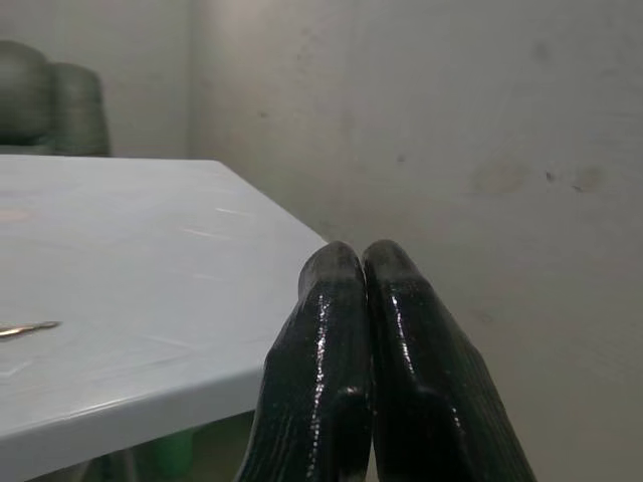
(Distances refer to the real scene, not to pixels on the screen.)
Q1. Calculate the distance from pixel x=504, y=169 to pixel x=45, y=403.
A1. 48.3 cm

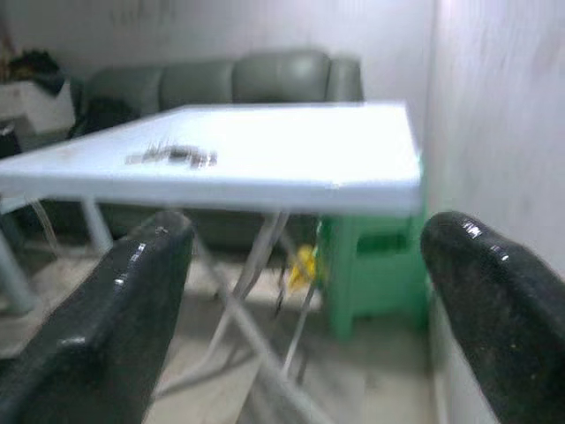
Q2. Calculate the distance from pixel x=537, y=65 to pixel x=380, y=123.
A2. 37.1 cm

